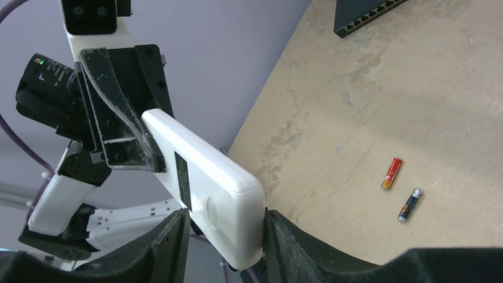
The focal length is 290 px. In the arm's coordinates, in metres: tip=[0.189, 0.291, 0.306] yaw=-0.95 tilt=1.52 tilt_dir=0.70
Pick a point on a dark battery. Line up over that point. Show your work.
Dark battery: pixel (409, 206)
Going straight down, the gripper lands at: (225, 207)
Error right in the picture ~ -0.022 m (measured in the arm's xy plane; from this camera angle, the point appears right of the landing spot)
Error up in the picture ~ 0.093 m
Picture right, in the arm's axes = (cos(yaw), sin(yaw)) = (cos(-0.95), sin(-0.95)) = (0.582, -0.813)
Picture up, in the arm's axes = (-sin(yaw), cos(yaw)) = (0.813, 0.582)
Move = error right * picture right + error up * picture up = -0.022 * (0.582, -0.813) + 0.093 * (0.813, 0.582) = (0.063, 0.072) m
New position = tip + move = (0.189, 0.291) + (0.063, 0.072) = (0.252, 0.363) m
Length of the move = sqrt(0.063**2 + 0.072**2) = 0.096 m
Lined up before the move (within 0.02 m)? 0.096 >= 0.02, so no
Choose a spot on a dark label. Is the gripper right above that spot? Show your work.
Dark label: pixel (180, 162)
Going straight down, the gripper lands at: (225, 207)
Error right in the picture ~ -0.017 m
Error up in the picture ~ 0.032 m
Picture right, in the arm's axes = (cos(yaw), sin(yaw)) = (cos(-0.95), sin(-0.95)) = (0.582, -0.813)
Picture up, in the arm's axes = (-sin(yaw), cos(yaw)) = (0.813, 0.582)
Move = error right * picture right + error up * picture up = -0.017 * (0.582, -0.813) + 0.032 * (0.813, 0.582) = (0.016, 0.032) m
New position = tip + move = (0.189, 0.291) + (0.016, 0.032) = (0.205, 0.323) m
Length of the move = sqrt(0.016**2 + 0.032**2) = 0.036 m
Lined up (within 0.02 m)? 0.036 >= 0.02, so no
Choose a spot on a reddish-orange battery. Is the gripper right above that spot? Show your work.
Reddish-orange battery: pixel (397, 161)
Going straight down, the gripper lands at: (225, 207)
Error right in the picture ~ -0.013 m (measured in the arm's xy plane; from this camera angle, the point appears right of the landing spot)
Error up in the picture ~ 0.154 m
Picture right, in the arm's axes = (cos(yaw), sin(yaw)) = (cos(-0.95), sin(-0.95)) = (0.582, -0.813)
Picture up, in the arm's axes = (-sin(yaw), cos(yaw)) = (0.813, 0.582)
Move = error right * picture right + error up * picture up = -0.013 * (0.582, -0.813) + 0.154 * (0.813, 0.582) = (0.118, 0.100) m
New position = tip + move = (0.189, 0.291) + (0.118, 0.100) = (0.307, 0.391) m
Length of the move = sqrt(0.118**2 + 0.100**2) = 0.155 m
Lined up (within 0.02 m)? 0.155 >= 0.02, so no
